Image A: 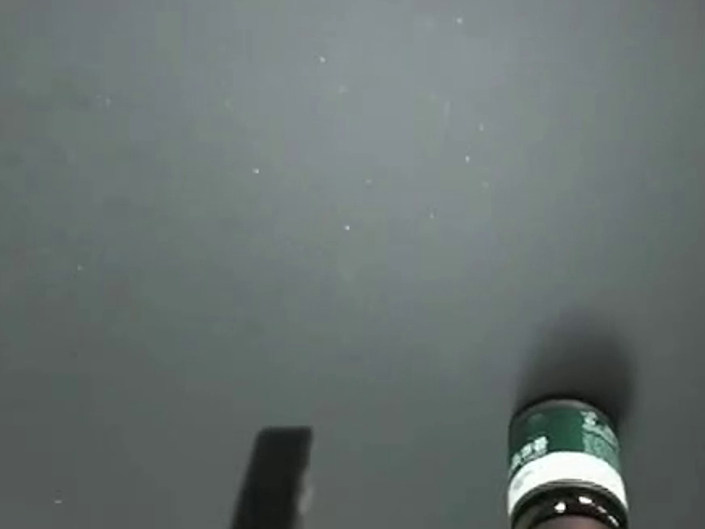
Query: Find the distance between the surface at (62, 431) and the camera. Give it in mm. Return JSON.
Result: {"result_mm": 735}
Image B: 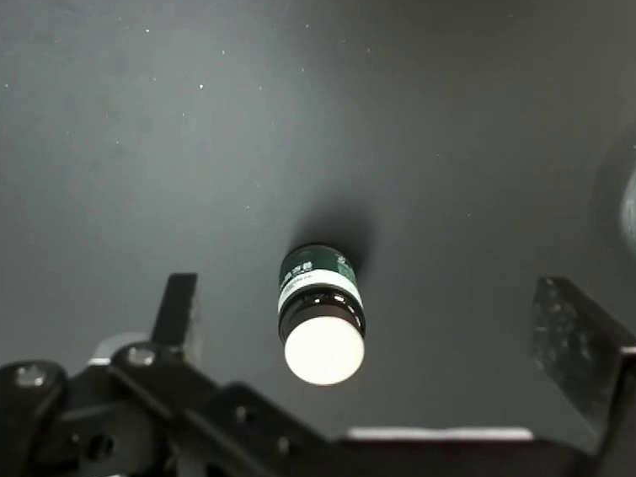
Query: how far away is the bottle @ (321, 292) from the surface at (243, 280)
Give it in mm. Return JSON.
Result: {"result_mm": 112}
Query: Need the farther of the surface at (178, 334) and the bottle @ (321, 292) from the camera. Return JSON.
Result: {"result": "bottle @ (321, 292)"}
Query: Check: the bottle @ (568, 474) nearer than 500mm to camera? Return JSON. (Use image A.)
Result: {"result": false}
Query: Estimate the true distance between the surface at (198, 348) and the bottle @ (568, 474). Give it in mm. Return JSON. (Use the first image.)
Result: {"result_mm": 226}
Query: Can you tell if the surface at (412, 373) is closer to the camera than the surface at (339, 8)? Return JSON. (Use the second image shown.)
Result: {"result": false}
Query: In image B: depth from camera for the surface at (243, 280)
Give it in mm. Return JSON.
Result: {"result_mm": 535}
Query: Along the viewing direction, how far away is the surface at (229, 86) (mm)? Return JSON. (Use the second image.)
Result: {"result_mm": 471}
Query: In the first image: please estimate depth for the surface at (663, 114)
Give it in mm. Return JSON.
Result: {"result_mm": 591}
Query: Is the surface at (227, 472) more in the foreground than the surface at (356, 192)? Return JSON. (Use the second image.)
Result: {"result": true}
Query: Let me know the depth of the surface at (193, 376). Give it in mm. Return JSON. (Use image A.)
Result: {"result_mm": 703}
